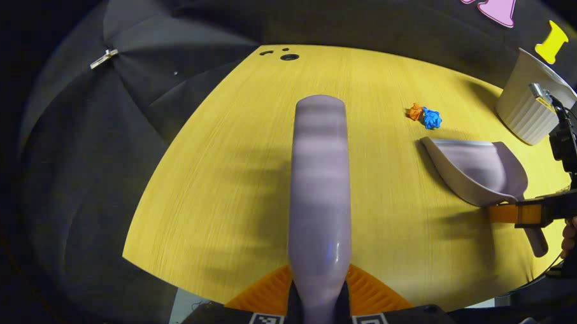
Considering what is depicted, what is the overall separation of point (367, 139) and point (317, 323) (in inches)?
11.61

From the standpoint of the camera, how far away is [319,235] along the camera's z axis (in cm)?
9.7

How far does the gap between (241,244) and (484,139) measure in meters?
0.51

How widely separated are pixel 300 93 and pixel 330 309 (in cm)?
40.8

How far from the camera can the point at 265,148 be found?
0.31 metres

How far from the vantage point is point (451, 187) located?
0.737 ft

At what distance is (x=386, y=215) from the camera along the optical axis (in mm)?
228

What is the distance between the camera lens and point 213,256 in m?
0.22

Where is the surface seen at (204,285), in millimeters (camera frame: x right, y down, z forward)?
(-111, 168, 192)

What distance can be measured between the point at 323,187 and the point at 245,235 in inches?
6.53

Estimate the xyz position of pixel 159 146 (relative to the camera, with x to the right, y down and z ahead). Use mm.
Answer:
(-434, -62, 582)

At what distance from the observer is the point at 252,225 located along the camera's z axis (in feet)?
0.79

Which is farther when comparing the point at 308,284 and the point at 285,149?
the point at 285,149

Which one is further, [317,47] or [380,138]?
[317,47]

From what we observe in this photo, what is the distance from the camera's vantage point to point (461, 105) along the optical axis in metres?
0.35

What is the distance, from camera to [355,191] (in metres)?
0.26

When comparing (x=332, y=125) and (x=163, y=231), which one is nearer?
(x=332, y=125)
